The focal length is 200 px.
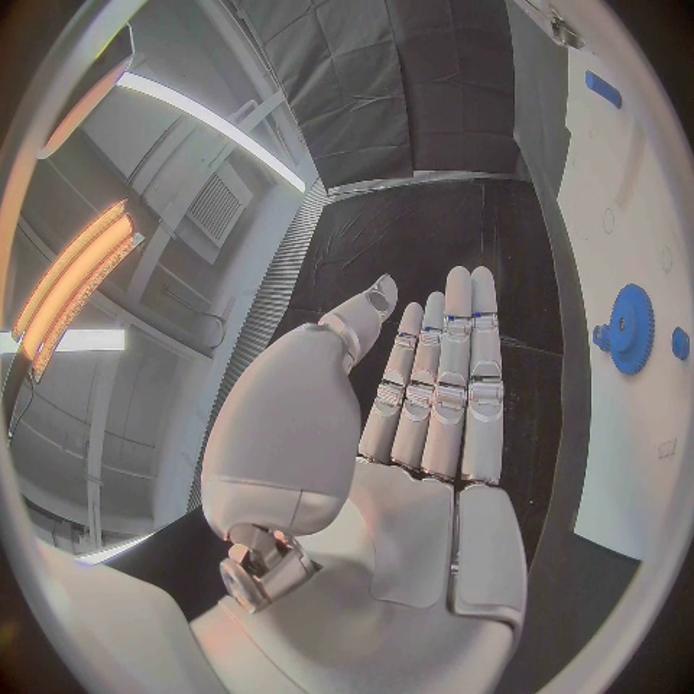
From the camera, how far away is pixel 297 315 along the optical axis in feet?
3.941

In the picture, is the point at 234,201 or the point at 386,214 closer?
the point at 386,214

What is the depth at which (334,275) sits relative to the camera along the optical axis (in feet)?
3.710

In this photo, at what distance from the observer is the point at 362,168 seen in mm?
1077

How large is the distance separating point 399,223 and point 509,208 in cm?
61.7

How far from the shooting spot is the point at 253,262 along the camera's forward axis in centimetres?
177.2

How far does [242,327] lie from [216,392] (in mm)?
525

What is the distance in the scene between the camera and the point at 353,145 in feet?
3.118

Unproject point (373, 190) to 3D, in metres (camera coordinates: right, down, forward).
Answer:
(0.167, -0.877, 1.193)

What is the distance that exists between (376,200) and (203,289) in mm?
1604

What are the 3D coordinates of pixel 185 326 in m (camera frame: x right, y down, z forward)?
(-1.438, -0.148, 1.356)

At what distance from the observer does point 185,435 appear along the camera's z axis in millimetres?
1288

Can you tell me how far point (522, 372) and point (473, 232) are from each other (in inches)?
22.73

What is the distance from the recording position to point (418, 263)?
88.4 cm

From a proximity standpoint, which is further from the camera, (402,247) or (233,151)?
(233,151)

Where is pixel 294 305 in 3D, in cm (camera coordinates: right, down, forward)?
(-36.5, -21.9, 124.4)

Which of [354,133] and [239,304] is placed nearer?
[354,133]

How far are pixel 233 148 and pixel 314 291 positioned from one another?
148.5cm

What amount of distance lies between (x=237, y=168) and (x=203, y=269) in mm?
907

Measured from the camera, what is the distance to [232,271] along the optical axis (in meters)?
1.703

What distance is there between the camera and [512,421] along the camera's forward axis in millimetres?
540
